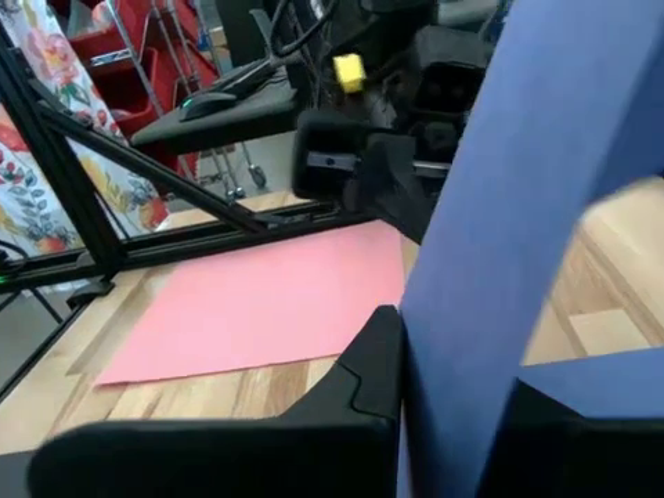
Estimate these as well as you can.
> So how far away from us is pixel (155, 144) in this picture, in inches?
About 36.9 inches.
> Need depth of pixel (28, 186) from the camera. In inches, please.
About 87.9 inches.
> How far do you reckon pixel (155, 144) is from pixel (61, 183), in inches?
About 14.5 inches.
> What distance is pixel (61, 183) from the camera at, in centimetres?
About 59.3 centimetres.
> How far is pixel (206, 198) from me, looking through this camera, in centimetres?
About 59.0 centimetres.
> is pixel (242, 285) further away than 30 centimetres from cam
Yes.
